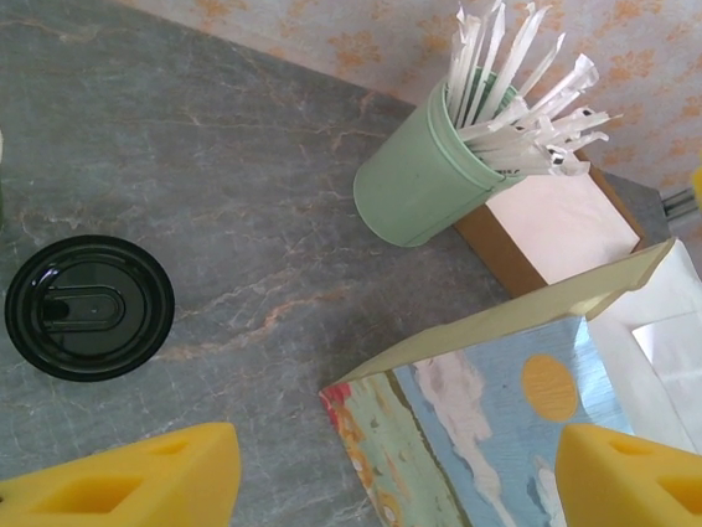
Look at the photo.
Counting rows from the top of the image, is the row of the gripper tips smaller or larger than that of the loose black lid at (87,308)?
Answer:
Larger.
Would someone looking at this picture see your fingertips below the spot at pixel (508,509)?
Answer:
No.
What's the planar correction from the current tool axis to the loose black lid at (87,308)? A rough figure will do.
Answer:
Left 20 centimetres, then down 9 centimetres.
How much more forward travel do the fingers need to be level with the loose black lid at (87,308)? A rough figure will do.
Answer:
Approx. 19 centimetres.
